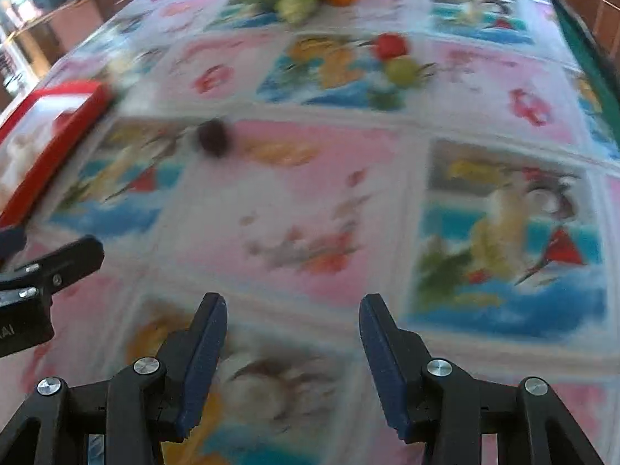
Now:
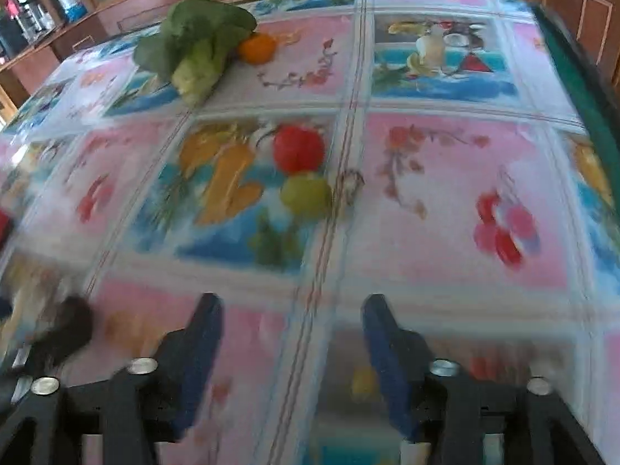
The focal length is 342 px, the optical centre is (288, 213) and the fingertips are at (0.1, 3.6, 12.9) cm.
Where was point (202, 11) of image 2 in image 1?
out of view
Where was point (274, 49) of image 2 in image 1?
out of view
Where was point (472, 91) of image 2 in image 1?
[503, 38]
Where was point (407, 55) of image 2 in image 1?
[455, 12]
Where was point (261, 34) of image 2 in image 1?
out of view
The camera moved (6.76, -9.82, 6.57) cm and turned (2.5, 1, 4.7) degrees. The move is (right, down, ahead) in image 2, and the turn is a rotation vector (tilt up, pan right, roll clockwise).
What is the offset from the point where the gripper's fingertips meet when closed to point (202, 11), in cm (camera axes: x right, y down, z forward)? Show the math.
In image 1: out of view, so can't triangulate
Depth ≈ 25.8 cm
Right of the camera ≈ -7.6 cm
Down from the camera ≈ -17.9 cm
From the fingertips = (right, down, depth) − fingertips = (-7.6, -17.9, 25.8) − (0.1, 3.6, 12.9) = (-7.7, -21.5, 12.9) cm
Is that point where the fingertips would close? no
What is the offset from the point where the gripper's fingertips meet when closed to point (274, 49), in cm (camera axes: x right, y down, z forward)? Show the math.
In image 1: out of view, so can't triangulate
Depth ≈ 29.8 cm
Right of the camera ≈ -1.3 cm
Down from the camera ≈ -15.5 cm
From the fingertips = (right, down, depth) − fingertips = (-1.3, -15.5, 29.8) − (0.1, 3.6, 12.9) = (-1.4, -19.1, 16.9) cm
Is that point where the fingertips would close? no
